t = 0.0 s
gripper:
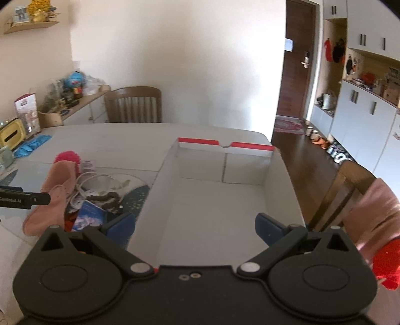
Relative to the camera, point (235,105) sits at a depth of 1299 mm.
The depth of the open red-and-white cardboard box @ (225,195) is 399 mm.
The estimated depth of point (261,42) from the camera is 990 mm.
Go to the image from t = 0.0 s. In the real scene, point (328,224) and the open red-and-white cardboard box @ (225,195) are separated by 539 mm, point to point.
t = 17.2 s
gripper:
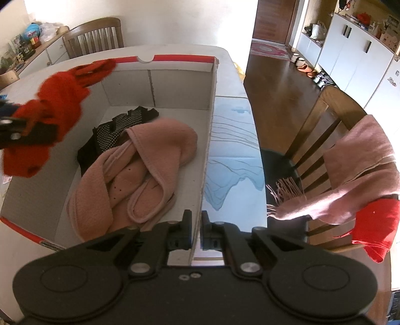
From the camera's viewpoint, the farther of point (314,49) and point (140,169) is point (314,49).
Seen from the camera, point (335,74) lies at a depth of 1450 mm.
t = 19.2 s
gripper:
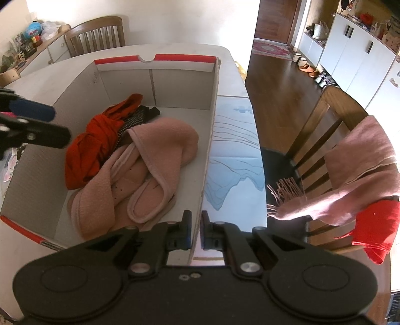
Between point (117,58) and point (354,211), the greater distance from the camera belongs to point (354,211).
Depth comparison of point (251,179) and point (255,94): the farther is point (255,94).
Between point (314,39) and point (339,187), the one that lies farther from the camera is point (314,39).
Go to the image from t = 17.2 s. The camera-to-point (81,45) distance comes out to 891 mm.
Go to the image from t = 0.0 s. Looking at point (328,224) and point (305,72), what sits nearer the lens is point (328,224).
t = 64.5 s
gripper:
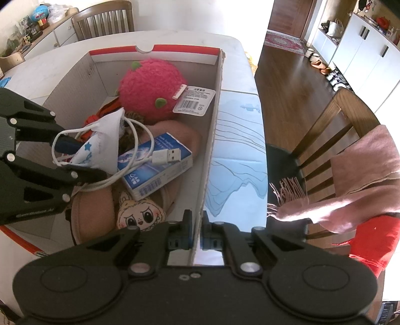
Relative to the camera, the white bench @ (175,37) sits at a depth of 419 mm.
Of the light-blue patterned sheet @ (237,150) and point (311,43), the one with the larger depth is point (311,43).
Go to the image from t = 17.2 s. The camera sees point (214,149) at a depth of 283 mm.
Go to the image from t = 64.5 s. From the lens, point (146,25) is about 926 mm away.
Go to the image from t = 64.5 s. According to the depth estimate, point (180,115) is 236 mm from the camera.
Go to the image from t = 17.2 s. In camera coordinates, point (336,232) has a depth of 783 mm.
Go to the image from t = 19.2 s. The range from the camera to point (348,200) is 335 mm.
